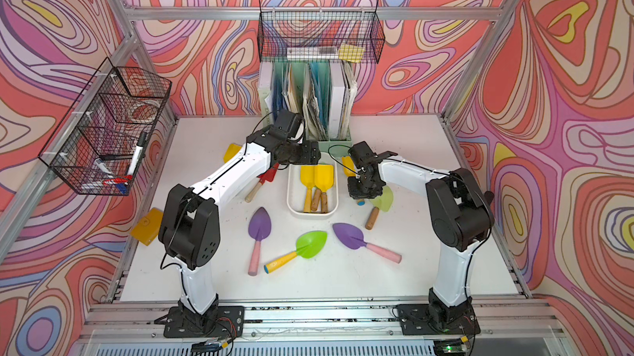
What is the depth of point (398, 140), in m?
1.15
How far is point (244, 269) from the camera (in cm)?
82.7
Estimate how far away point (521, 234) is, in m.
0.87
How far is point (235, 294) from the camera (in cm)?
84.9
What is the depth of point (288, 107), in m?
0.99
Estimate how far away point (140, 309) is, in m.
0.78
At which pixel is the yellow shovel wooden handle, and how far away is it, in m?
(324, 200), 0.958 m
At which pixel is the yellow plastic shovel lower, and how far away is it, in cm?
(348, 168), 82.7 cm
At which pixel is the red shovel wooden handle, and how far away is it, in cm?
(270, 176), 103.1 cm
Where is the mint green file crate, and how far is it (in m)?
(318, 89), 0.981 m
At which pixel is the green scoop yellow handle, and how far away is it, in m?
(309, 244), 0.881 m
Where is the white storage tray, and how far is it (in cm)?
(295, 189), 100.1 cm
